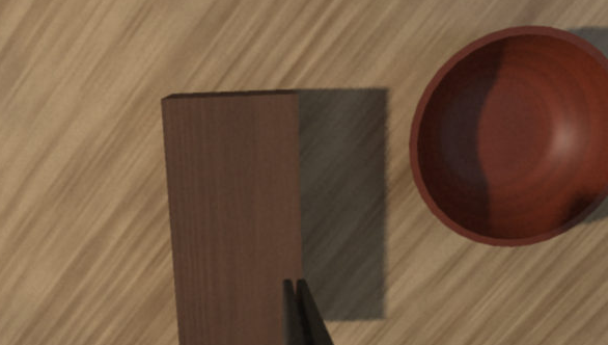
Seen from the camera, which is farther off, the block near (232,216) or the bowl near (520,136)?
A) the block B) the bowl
B
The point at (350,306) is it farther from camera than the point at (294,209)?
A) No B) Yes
B
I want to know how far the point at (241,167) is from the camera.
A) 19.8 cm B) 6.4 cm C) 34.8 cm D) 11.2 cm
A
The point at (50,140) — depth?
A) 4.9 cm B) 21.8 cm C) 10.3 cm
B
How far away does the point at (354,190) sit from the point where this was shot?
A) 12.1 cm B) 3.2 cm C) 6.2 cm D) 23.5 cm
D
